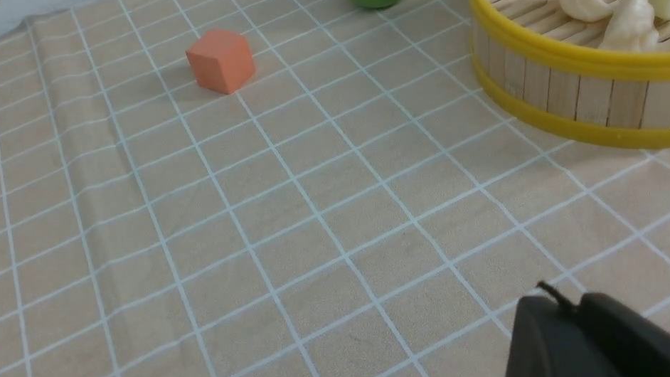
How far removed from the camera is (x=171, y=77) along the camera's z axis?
0.542 m

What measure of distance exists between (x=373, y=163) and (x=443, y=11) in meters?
0.180

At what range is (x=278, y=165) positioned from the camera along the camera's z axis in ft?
1.459

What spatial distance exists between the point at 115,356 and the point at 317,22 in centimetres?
33.1

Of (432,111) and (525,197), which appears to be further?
(432,111)

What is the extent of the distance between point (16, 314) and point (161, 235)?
9.9cm

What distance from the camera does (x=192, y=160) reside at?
0.464 meters

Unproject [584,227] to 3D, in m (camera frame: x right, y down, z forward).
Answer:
(0.140, 0.022, 0.368)

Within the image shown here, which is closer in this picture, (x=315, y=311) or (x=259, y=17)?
(x=315, y=311)

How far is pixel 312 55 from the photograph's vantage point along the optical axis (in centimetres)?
52.9

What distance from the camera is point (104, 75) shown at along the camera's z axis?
1.841ft

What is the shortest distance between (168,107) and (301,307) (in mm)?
232

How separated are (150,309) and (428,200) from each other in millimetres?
180

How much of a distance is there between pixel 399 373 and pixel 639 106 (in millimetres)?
211

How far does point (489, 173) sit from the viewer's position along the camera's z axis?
0.408 meters

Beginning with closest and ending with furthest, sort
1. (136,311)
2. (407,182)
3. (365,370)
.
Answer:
1. (365,370)
2. (136,311)
3. (407,182)

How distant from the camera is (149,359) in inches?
13.99

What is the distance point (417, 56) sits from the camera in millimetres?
503

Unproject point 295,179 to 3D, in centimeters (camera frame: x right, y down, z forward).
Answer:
(-2.7, -0.6, 43.3)

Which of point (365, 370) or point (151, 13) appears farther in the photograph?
point (151, 13)

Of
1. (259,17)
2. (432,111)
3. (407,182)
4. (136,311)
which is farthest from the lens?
(259,17)

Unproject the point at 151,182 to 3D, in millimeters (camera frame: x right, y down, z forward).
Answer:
(-132, -4, 455)

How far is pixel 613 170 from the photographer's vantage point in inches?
15.48
